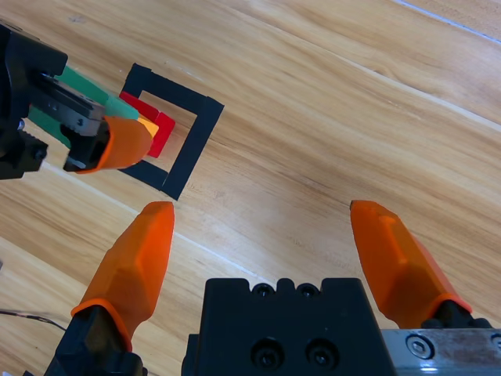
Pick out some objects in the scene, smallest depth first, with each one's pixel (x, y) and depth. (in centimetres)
yellow block: [152, 128]; 24.9 cm
red block: [166, 124]; 28.0 cm
black tape square: [207, 110]; 29.6 cm

